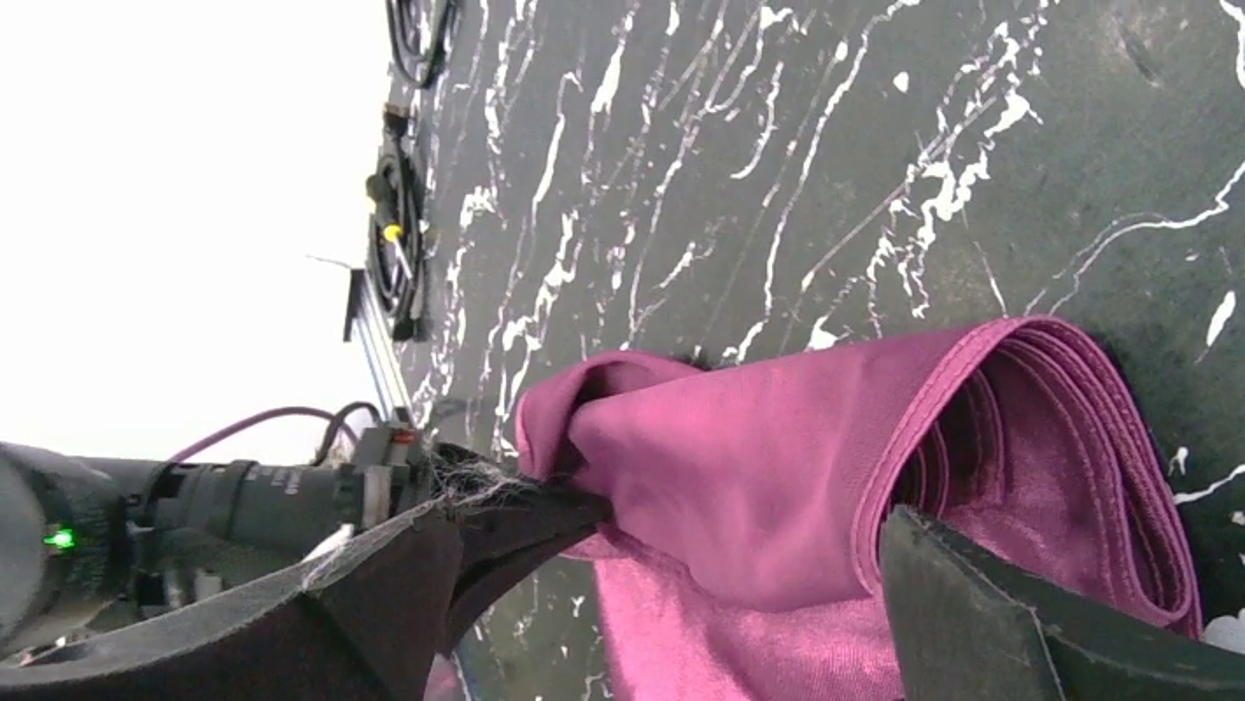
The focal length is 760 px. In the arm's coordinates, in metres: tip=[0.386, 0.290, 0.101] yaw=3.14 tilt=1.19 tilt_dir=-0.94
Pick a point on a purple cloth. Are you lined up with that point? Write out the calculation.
Purple cloth: at (755, 460)
Spot straight below the gripper: (942, 488)
Gap right in the image ≈ -0.048 m
Gap up in the image ≈ 0.006 m
Image right, in the arm's axes = (cos(yaw), sin(yaw)) = (cos(3.14), sin(3.14)) = (-1.000, 0.002)
Image up, in the arm's axes = (-sin(yaw), cos(yaw)) = (-0.002, -1.000)
Move = gap right × image right + gap up × image up = -0.048 × (-1.000, 0.002) + 0.006 × (-0.002, -1.000) = (0.048, -0.006) m
New position = tip + move = (0.386, 0.290) + (0.048, -0.006) = (0.434, 0.284) m
Length of the move = √(0.048² + (-0.006)²) = 0.048 m
Lined up (within 0.02 m)? 0.048 ≥ 0.02, so no
